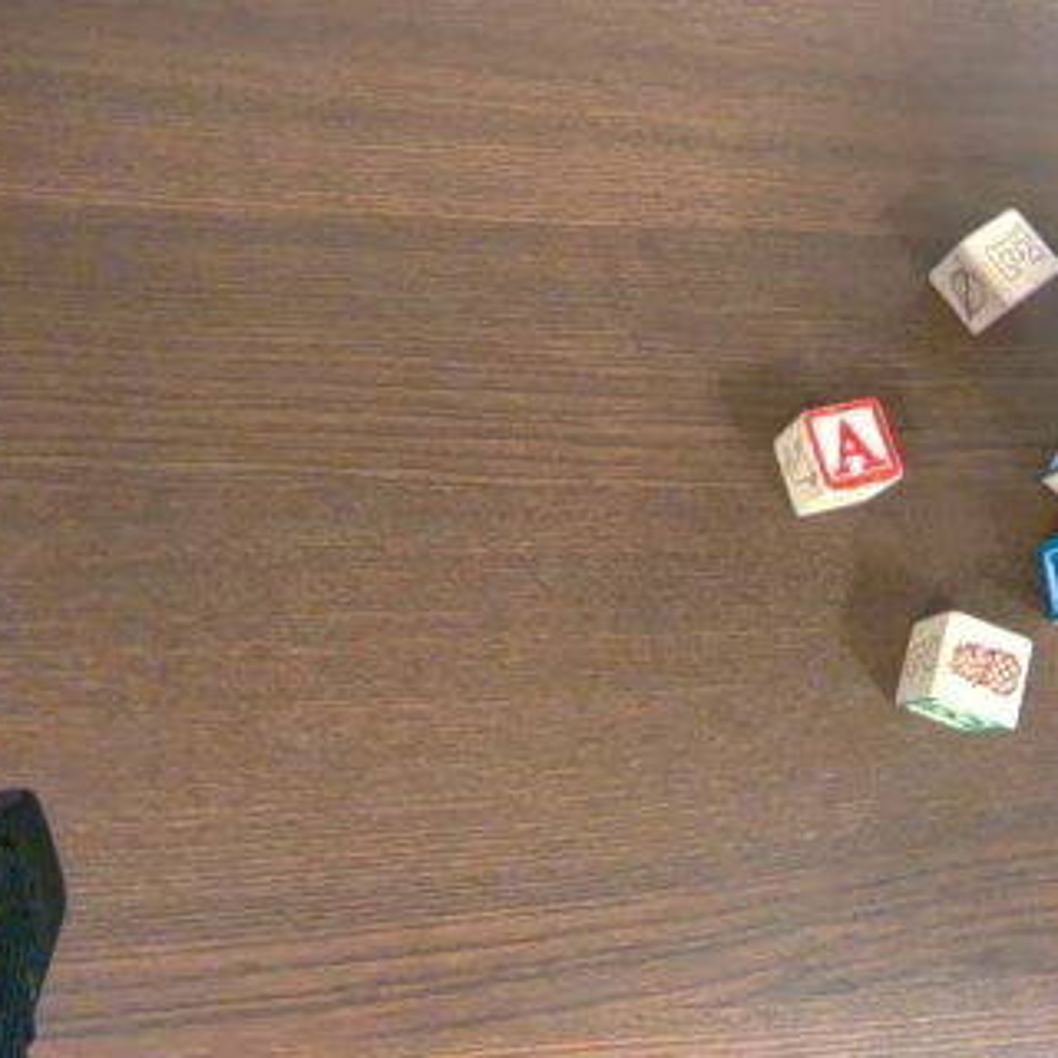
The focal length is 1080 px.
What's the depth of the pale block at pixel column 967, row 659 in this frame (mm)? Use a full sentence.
The depth of the pale block at pixel column 967, row 659 is 353 mm.
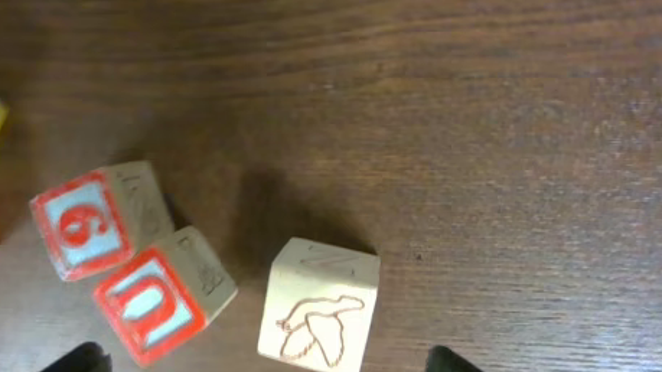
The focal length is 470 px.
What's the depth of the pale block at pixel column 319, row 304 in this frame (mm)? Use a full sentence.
The depth of the pale block at pixel column 319, row 304 is 133 mm.
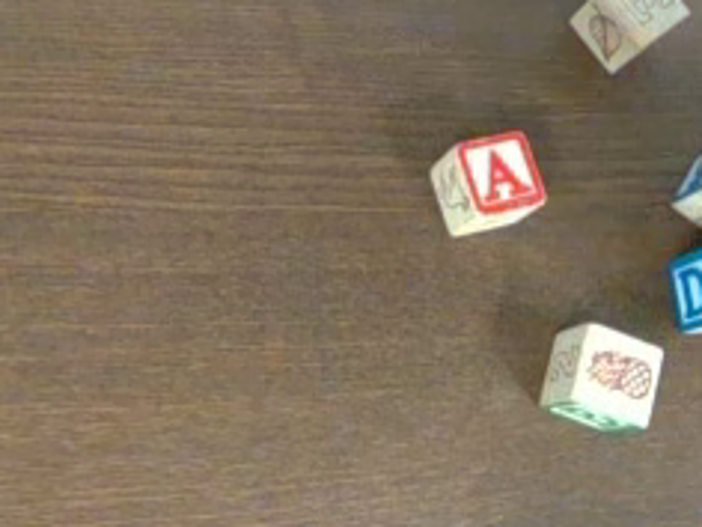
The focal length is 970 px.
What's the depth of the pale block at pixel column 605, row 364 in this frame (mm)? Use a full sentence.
The depth of the pale block at pixel column 605, row 364 is 353 mm.
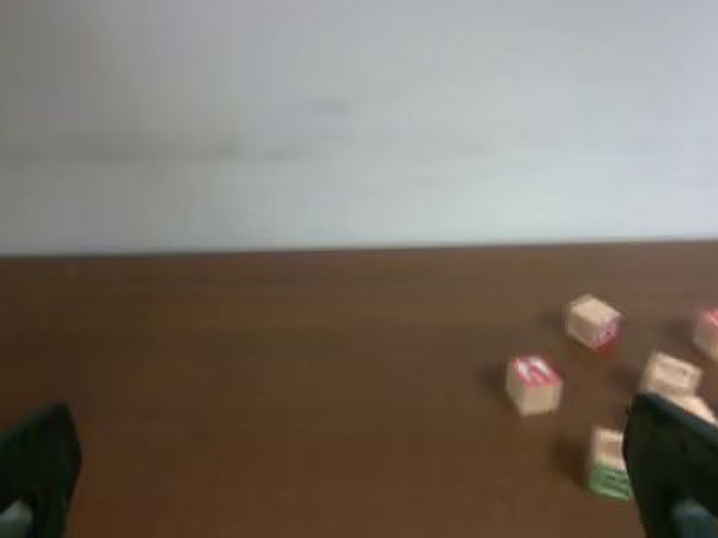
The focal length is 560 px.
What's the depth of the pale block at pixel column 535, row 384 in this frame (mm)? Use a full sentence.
The depth of the pale block at pixel column 535, row 384 is 430 mm.
